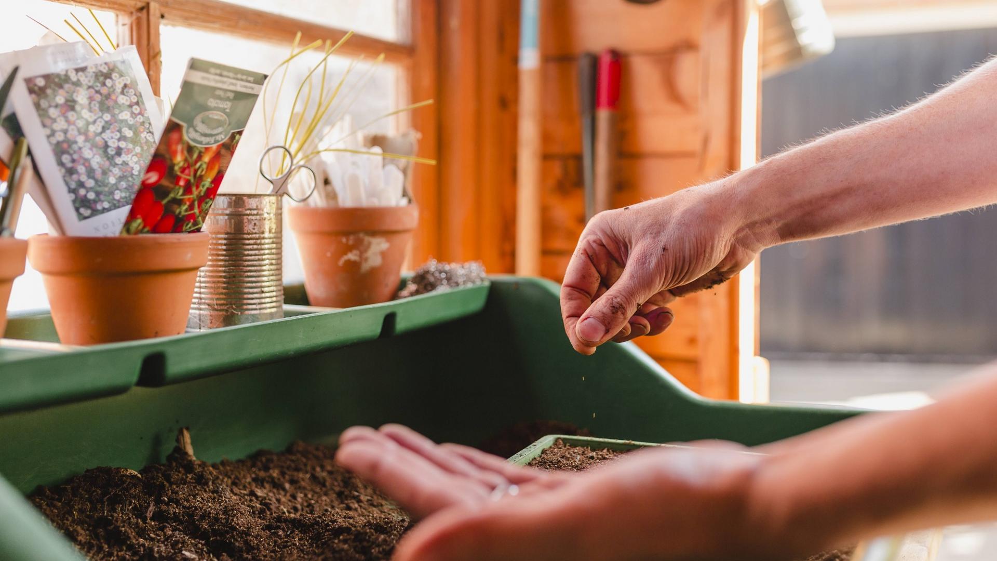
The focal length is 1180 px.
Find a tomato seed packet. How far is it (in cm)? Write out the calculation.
Location: (193, 149)
Opposite edges: (151, 232), (236, 69)
Apparent size = sqrt((236 - 151)**2 + (232 - 69)**2) = 184 px
True size ~ 13.0 cm
Depth = focal length * true size / apparent size = 1180 * 13.0 / 184 = 83.4 cm
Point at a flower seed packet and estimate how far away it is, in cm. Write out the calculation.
Location: (88, 133)
Opposite edges: (58, 45), (104, 235)
Apparent size = sqrt((104 - 58)**2 + (235 - 45)**2) = 195 px
True size ~ 13.2 cm
Depth = focal length * true size / apparent size = 1180 * 13.2 / 195 = 79.9 cm
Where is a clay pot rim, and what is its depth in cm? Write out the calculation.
Location: (118, 254)
Opposite edges: (28, 255), (205, 252)
Apparent size = sqrt((205 - 28)**2 + (255 - 252)**2) = 177 px
True size ~ 11.9 cm
Depth = focal length * true size / apparent size = 1180 * 11.9 / 177 = 79.3 cm
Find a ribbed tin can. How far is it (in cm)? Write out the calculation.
Location: (240, 264)
Opposite edges: (227, 324), (255, 195)
Apparent size = sqrt((255 - 227)**2 + (324 - 195)**2) = 132 px
True size ~ 10.7 cm
Depth = focal length * true size / apparent size = 1180 * 10.7 / 132 = 95.7 cm
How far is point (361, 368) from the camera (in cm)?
122.9
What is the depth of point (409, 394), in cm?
128.0
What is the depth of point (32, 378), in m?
0.71
